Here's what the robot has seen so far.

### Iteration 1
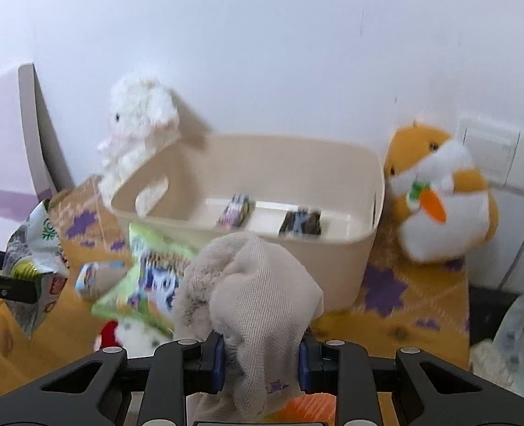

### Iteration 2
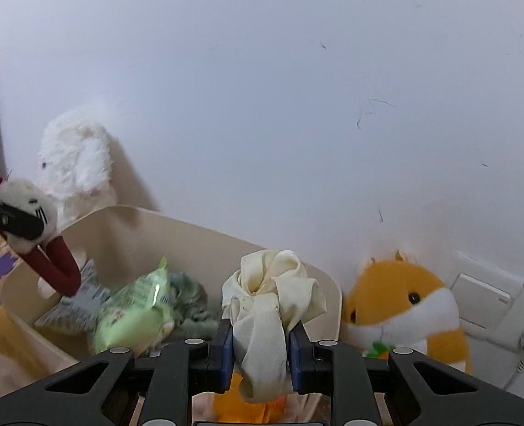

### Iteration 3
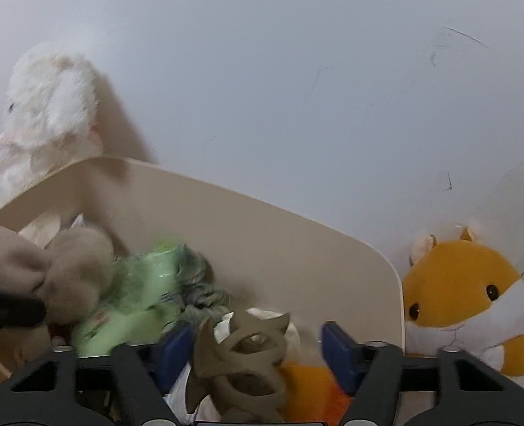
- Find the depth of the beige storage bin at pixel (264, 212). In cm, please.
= 26.4
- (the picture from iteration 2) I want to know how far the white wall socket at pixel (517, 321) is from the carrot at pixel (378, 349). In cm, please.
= 16.7
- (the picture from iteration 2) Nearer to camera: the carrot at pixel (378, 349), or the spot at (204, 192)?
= carrot at pixel (378, 349)
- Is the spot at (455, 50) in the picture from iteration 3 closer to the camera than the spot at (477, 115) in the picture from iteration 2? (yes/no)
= Yes
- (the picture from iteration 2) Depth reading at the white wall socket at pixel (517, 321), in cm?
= 26.5
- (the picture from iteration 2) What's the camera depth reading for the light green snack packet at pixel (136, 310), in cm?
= 25.4
